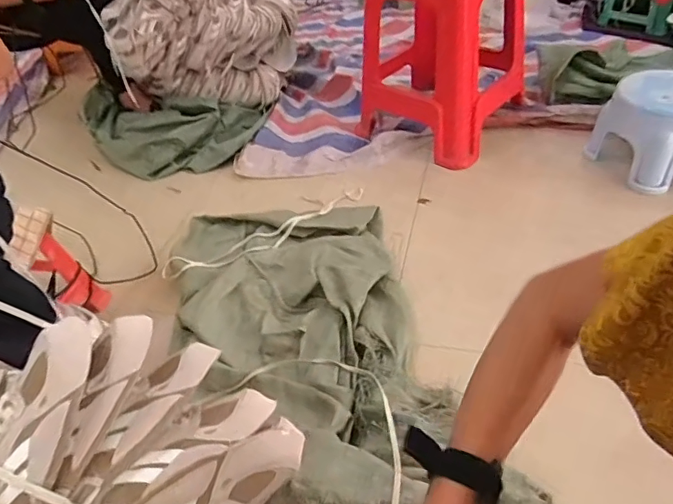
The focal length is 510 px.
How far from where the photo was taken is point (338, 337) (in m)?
0.93

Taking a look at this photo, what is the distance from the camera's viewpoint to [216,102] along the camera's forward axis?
65.17 inches

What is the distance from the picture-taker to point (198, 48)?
162.9 cm

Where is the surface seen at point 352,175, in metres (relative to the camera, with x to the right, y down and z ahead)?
(0.043, -0.209, 1.383)

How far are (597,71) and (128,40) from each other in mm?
1399

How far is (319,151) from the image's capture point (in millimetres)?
1510

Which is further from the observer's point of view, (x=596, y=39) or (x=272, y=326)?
(x=596, y=39)

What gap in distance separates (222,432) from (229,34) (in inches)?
57.33

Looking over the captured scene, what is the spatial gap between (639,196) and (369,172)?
683 millimetres

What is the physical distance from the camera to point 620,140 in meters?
1.27

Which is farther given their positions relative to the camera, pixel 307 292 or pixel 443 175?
pixel 443 175

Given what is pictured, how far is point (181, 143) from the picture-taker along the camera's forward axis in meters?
1.56

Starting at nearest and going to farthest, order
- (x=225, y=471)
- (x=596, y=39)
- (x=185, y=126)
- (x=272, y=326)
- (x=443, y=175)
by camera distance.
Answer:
(x=225, y=471)
(x=272, y=326)
(x=443, y=175)
(x=185, y=126)
(x=596, y=39)

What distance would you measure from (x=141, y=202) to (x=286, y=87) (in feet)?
2.37

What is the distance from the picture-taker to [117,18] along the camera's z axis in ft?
4.99

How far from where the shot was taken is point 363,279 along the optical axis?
3.218ft

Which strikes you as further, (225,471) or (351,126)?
(351,126)

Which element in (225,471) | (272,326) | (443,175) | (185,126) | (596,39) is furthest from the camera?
(596,39)

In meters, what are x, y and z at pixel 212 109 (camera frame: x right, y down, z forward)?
(-0.393, -0.457, 1.640)

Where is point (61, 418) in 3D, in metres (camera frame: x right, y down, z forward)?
(-0.236, 0.143, 0.448)

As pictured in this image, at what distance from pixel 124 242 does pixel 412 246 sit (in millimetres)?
735

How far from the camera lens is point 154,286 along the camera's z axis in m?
1.14

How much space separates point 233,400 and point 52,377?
17.1 centimetres
